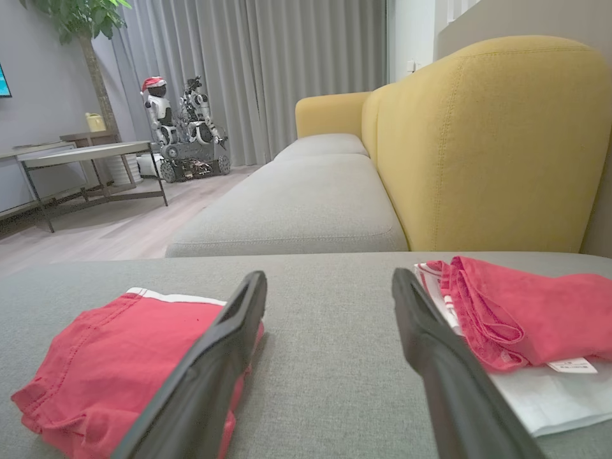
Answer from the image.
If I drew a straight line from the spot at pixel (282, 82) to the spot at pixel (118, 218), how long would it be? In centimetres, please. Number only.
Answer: 234.9
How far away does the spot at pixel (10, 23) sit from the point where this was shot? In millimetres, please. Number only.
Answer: 2493
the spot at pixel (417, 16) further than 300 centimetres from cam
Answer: Nope
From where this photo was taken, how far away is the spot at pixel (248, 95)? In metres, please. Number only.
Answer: 3.739
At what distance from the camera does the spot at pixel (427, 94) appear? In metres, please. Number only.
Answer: 0.604
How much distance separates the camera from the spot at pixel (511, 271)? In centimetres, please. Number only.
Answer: 29.4
